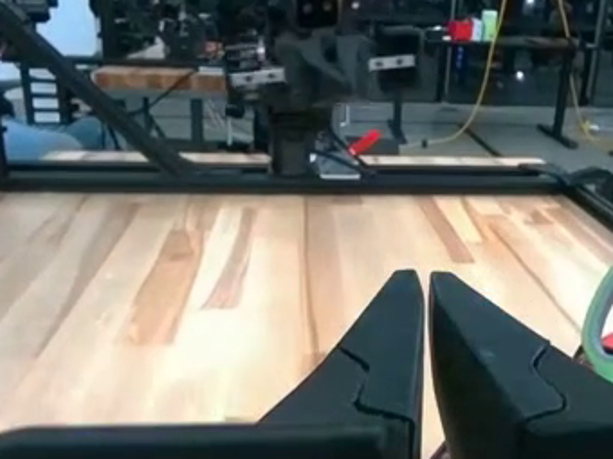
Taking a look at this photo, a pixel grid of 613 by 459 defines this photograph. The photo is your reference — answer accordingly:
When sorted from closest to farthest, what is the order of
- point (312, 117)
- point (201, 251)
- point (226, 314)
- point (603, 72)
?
point (226, 314)
point (201, 251)
point (312, 117)
point (603, 72)

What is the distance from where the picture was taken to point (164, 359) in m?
0.426

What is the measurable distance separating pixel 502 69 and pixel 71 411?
4.576 meters

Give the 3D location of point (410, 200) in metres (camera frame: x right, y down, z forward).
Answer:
(0.132, -0.037, 0.737)

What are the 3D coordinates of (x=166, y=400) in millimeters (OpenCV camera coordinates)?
(-85, 106, 385)

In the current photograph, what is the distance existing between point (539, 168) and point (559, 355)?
2.648 feet

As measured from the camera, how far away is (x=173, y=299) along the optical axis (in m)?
0.503

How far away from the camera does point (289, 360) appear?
423mm

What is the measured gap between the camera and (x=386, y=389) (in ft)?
0.210

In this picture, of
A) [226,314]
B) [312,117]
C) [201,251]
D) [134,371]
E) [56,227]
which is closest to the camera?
[134,371]

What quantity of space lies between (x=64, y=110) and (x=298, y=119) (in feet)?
4.205

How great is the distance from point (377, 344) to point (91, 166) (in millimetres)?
768

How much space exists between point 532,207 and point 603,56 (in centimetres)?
438.5

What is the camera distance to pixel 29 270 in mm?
552

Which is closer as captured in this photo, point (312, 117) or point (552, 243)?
point (552, 243)

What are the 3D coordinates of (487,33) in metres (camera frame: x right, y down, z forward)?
(1.220, -1.326, 3.776)

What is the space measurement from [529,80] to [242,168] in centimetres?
425.7

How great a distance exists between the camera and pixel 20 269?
55.6cm

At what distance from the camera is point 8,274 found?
1.788 ft

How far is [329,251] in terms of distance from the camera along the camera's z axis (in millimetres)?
594

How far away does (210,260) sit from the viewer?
57.2 centimetres

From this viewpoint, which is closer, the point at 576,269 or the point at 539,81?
the point at 576,269

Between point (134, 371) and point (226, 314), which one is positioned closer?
point (134, 371)
